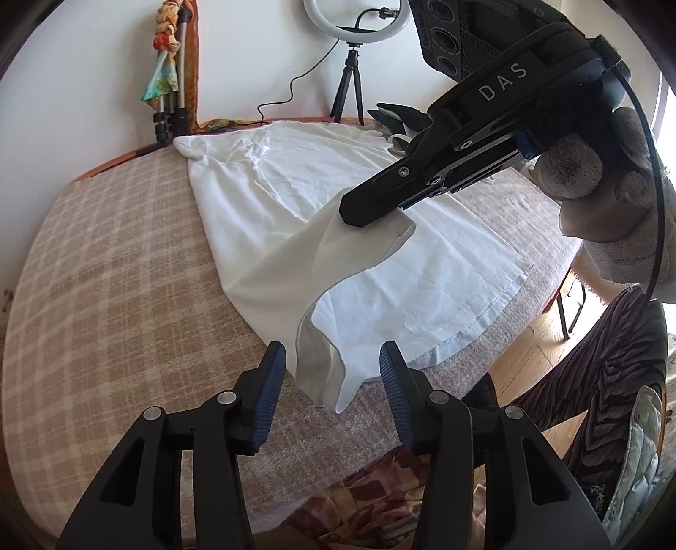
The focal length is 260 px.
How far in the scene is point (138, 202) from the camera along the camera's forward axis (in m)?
0.263

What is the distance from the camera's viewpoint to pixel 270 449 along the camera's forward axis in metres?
0.125

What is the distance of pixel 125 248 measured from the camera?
0.208 m

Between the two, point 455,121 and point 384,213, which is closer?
point 455,121

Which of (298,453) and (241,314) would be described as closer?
(298,453)

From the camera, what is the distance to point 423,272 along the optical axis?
0.231 meters

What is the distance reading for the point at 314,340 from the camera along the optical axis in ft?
0.485

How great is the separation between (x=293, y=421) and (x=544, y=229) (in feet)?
1.750

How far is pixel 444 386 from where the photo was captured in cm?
16.4

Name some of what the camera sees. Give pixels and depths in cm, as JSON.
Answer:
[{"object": "tripod", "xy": [353, 64], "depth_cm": 45.8}, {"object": "checked table cover", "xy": [114, 305], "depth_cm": 16.6}, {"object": "white shirt", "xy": [414, 288], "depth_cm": 21.6}]

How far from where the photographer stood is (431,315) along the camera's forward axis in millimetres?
197

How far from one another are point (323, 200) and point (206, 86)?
17.33 inches

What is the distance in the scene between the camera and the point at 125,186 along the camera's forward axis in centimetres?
28.9

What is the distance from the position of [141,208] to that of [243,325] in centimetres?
23.1

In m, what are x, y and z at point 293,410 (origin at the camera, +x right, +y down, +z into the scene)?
(-0.025, 0.080, 0.143)

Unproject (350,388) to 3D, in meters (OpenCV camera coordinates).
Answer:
(0.011, 0.068, 0.153)

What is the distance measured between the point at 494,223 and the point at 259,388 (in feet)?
1.284

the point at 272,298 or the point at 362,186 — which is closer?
the point at 362,186
